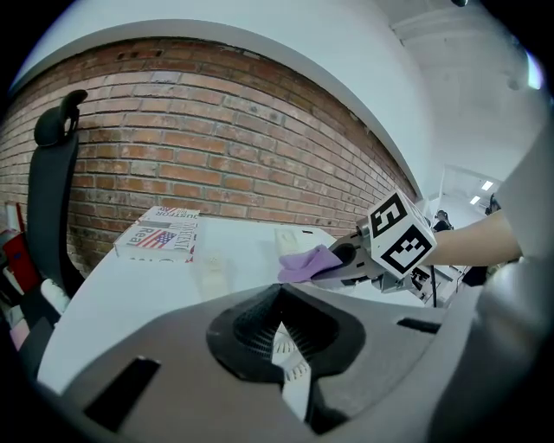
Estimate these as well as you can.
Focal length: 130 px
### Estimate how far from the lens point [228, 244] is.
35.6 cm.

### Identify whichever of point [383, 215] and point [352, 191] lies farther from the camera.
It would be point [352, 191].

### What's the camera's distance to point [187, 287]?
18.8 cm.

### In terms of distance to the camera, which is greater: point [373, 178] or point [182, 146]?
Point [373, 178] is deeper.

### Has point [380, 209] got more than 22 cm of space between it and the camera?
no

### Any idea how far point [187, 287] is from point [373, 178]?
Best guess: 118.8 cm.

